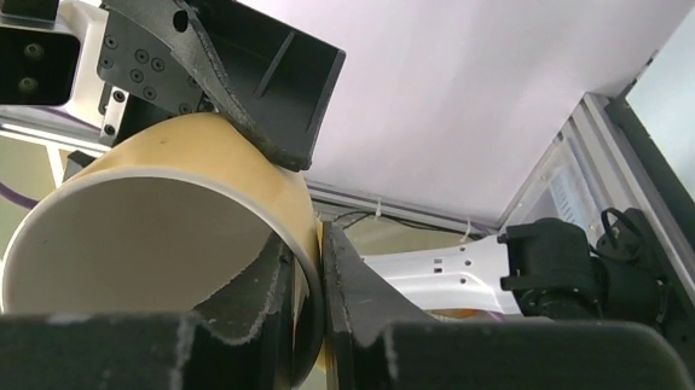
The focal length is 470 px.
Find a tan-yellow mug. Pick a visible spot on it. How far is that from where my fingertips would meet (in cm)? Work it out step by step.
Where the fingertips would meet: at (309, 228), depth ≈ 14.9 cm
Tan-yellow mug: at (172, 211), depth ≈ 18.1 cm
Forward = object depth - fingertip depth = 18.1 - 14.9 = 3.2 cm
Right of the fingertips ≈ -5.3 cm
Down from the fingertips ≈ -0.3 cm
Distance = √(forward² + right² + down²) = √(3.2² + (-5.3)² + (-0.3)²) = 6.2 cm
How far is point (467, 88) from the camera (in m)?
0.676
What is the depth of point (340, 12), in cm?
62.8
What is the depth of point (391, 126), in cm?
74.1
